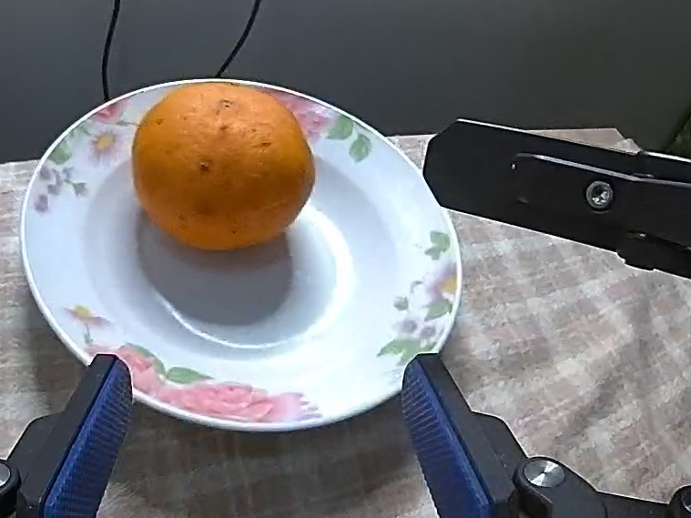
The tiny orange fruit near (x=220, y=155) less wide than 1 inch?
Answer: Nope
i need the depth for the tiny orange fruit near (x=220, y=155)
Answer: About 19.9 centimeters
